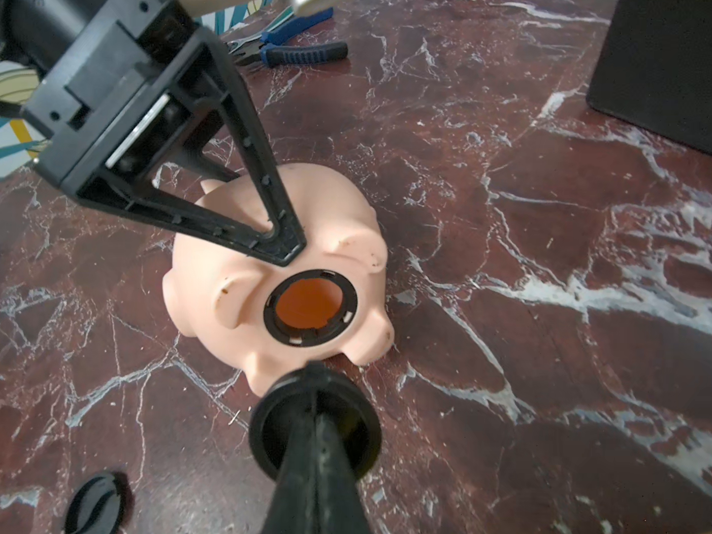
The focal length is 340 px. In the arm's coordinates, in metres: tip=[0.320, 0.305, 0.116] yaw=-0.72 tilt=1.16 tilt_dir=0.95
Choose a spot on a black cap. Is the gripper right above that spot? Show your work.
Black cap: pixel (271, 438)
Where the gripper would land: (358, 480)
Error right in the picture ≈ -0.011 m
Error up in the picture ≈ -0.001 m
Picture right, in the arm's axes = (cos(yaw), sin(yaw)) = (cos(-0.72), sin(-0.72)) = (0.752, -0.659)
Picture up, in the arm's axes = (-sin(yaw), cos(yaw)) = (0.659, 0.752)
Move = error right × picture right + error up × picture up = -0.011 × (0.752, -0.659) + (-0.001) × (0.659, 0.752) = (-0.009, 0.006) m
Target = tip + move = (0.320, 0.305) + (-0.009, 0.006) = (0.311, 0.311) m
Length of the move = √((-0.009)² + 0.006²) = 0.011 m
Lined up (within 0.02 m)? 0.011 < 0.02, so yes
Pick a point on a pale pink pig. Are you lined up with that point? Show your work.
Pale pink pig: pixel (324, 211)
Where the gripper would land: (358, 480)
Error right in the picture ≈ 0.003 m
Error up in the picture ≈ 0.081 m
Picture right, in the arm's axes = (cos(yaw), sin(yaw)) = (cos(-0.72), sin(-0.72)) = (0.752, -0.659)
Picture up, in the arm's axes = (-sin(yaw), cos(yaw)) = (0.659, 0.752)
Move = error right × picture right + error up × picture up = 0.003 × (0.752, -0.659) + 0.081 × (0.659, 0.752) = (0.056, 0.059) m
Target = tip + move = (0.320, 0.305) + (0.056, 0.059) = (0.376, 0.364) m
Length of the move = √(0.056² + 0.059²) = 0.081 m
Lined up (within 0.02 m)? 0.081 ≥ 0.02, so no
